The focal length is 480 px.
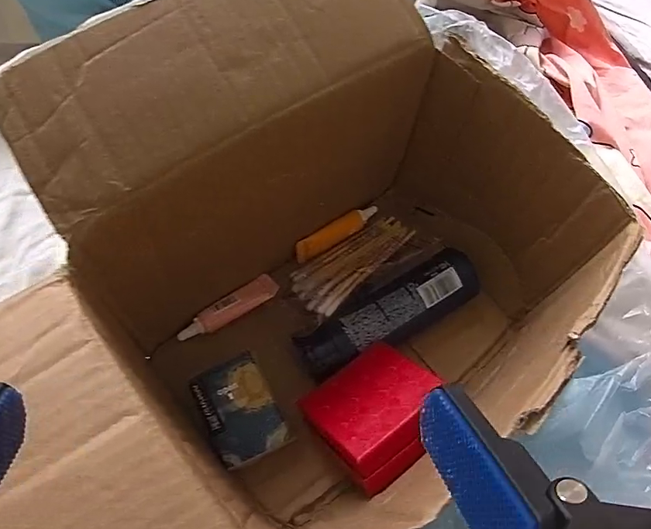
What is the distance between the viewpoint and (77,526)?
0.120 m

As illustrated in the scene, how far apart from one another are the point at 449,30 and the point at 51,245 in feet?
1.299

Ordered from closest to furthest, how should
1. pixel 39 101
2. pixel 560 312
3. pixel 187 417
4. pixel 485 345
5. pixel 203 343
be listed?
pixel 39 101 < pixel 560 312 < pixel 187 417 < pixel 203 343 < pixel 485 345

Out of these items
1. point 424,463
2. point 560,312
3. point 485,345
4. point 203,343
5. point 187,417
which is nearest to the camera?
point 424,463

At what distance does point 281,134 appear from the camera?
22.4 cm

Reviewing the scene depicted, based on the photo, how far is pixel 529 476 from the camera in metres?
0.081

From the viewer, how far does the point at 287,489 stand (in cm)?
28.0

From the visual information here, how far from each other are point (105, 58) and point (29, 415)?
15.1cm

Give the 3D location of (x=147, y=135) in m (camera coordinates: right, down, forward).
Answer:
(-0.074, -0.055, 0.187)

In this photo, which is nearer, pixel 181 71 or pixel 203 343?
pixel 181 71

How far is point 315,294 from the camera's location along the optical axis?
0.323 metres

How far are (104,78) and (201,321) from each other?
17.9 centimetres

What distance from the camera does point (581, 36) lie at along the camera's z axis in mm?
498

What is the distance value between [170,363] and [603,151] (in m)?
0.400

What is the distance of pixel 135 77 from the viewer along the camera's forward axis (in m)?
0.183

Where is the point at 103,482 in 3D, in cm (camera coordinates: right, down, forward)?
(-6.8, 7.2, 13.0)

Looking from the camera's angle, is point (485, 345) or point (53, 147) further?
point (485, 345)

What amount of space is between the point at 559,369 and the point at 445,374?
0.491 feet

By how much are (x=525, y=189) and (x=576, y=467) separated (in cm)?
18.3

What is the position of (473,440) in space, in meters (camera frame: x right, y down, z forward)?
(0.033, 0.037, 0.094)

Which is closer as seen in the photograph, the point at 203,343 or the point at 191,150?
the point at 191,150

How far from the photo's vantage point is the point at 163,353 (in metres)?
0.308

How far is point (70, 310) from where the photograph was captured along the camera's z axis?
16.0 cm
